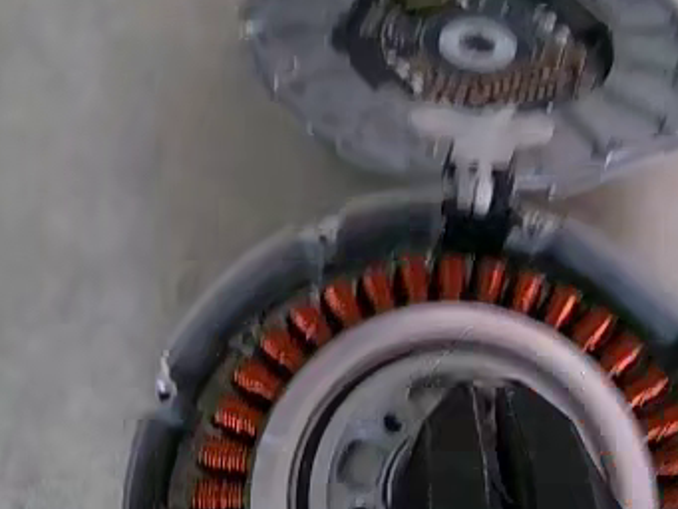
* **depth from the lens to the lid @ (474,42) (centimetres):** 15.6
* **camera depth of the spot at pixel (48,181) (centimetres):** 15.5
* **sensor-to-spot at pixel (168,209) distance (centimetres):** 15.3
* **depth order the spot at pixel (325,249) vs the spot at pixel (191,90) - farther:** spot at pixel (191,90)
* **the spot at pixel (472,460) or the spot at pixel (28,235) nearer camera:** spot at pixel (472,460)
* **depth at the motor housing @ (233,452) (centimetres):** 11.4
